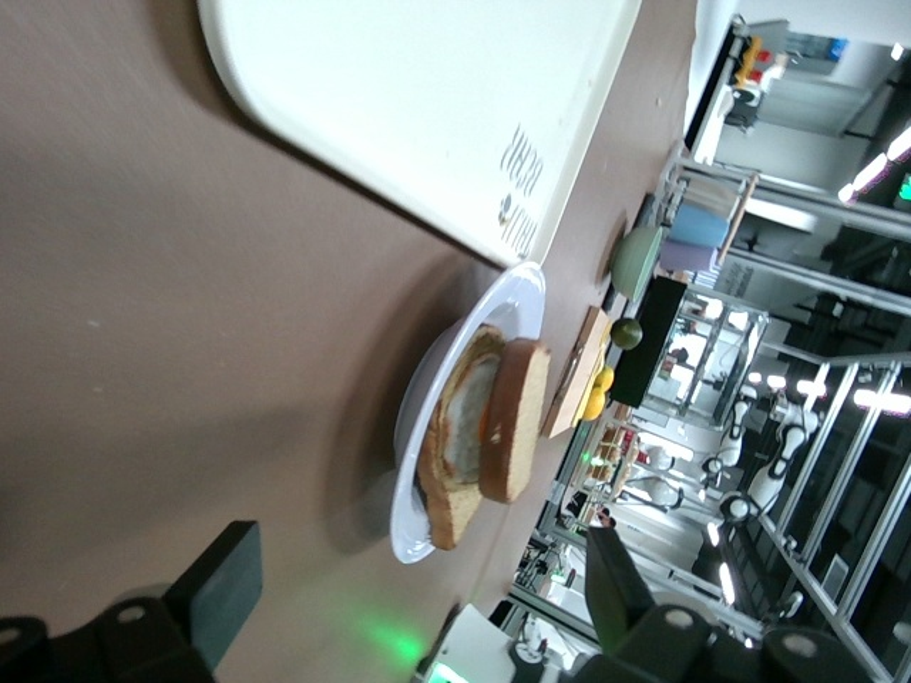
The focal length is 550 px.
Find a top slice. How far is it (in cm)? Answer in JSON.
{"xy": [514, 421], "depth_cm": 32.6}
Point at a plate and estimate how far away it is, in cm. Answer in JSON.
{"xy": [413, 534], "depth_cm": 36.1}
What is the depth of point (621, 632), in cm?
11.6
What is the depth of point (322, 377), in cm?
25.0
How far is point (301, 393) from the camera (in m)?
0.239
